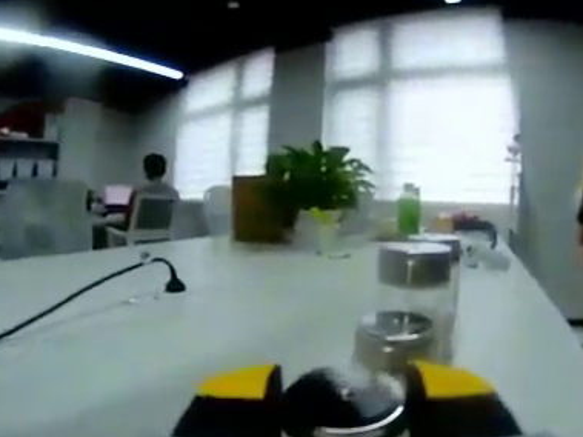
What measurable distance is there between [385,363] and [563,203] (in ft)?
8.160

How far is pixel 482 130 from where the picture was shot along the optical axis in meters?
2.120

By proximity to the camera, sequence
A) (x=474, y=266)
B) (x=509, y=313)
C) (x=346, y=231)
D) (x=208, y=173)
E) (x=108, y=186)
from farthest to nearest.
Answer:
(x=208, y=173) > (x=108, y=186) > (x=346, y=231) > (x=474, y=266) > (x=509, y=313)

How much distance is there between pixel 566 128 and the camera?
1.676 metres

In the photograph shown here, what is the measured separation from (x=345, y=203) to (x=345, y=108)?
198.9 centimetres

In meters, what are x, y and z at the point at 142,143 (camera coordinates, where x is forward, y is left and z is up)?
(5.004, 2.592, 1.256)

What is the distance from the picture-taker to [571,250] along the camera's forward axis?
1.685 metres

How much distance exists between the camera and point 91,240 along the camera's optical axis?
243.7cm

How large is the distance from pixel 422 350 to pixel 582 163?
2.556 m

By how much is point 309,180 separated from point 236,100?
117.70 inches

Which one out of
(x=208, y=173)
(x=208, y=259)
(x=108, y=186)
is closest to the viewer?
(x=208, y=259)

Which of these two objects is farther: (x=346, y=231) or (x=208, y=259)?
(x=346, y=231)

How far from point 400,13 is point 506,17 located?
997mm

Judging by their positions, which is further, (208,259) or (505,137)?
(505,137)

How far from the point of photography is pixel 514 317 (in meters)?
0.356

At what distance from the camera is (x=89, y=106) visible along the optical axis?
4.318m

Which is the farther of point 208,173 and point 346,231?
point 208,173

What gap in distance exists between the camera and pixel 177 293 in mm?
519

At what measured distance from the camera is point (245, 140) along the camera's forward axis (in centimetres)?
356.7

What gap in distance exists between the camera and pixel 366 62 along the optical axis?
8.822 feet

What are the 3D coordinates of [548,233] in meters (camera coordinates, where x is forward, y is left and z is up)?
(1.805, -1.861, -0.100)

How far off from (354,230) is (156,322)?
108.2 cm

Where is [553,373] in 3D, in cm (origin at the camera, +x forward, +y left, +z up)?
(19.9, -23.6, -14.7)
